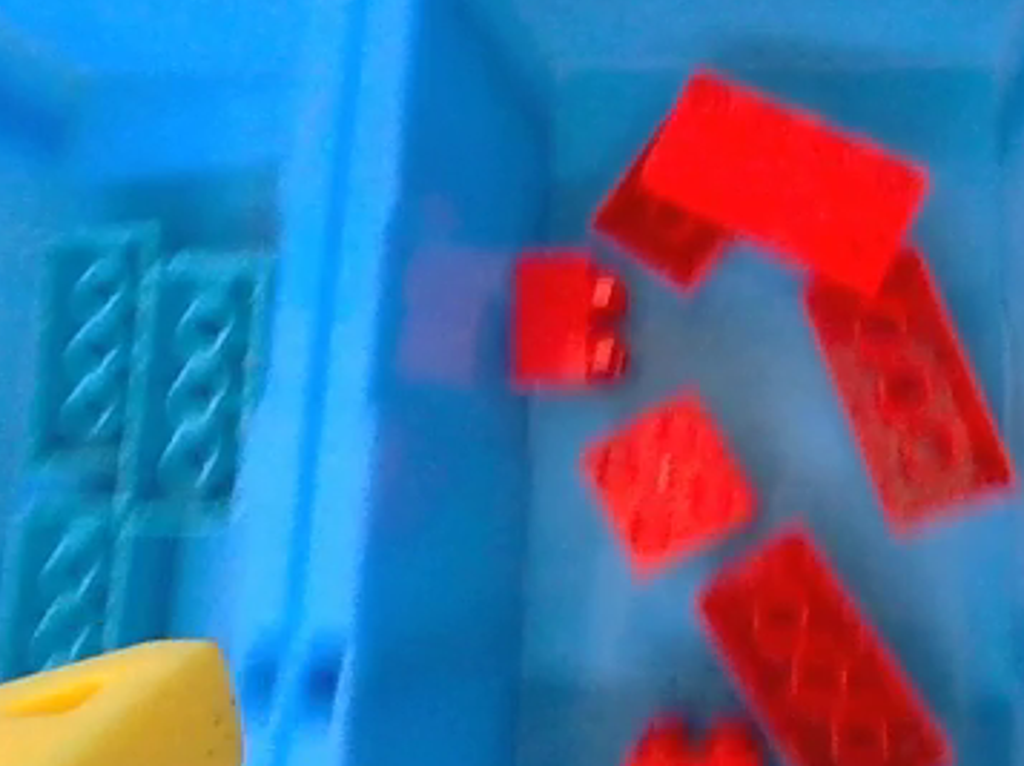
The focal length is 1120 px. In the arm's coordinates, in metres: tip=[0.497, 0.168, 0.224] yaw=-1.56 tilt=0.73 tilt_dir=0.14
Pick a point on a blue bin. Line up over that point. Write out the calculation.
Blue bin: at (354, 44)
Where the gripper would land: (780, 617)
Error right in the image ≈ -0.073 m
Error up in the image ≈ 0.110 m
Image right, in the arm's axes = (cos(yaw), sin(yaw)) = (cos(-1.56), sin(-1.56)) = (0.011, -1.000)
Image up, in the arm's axes = (-sin(yaw), cos(yaw)) = (1.000, 0.011)
Move = error right × image right + error up × image up = -0.073 × (0.011, -1.000) + 0.110 × (1.000, 0.011) = (0.109, 0.074) m
Target = tip + move = (0.497, 0.168) + (0.109, 0.074) = (0.606, 0.242) m
Distance to move = √(0.109² + 0.074²) = 0.132 m
Lined up already (within 0.02 m)? 0.132 ≥ 0.02, so no
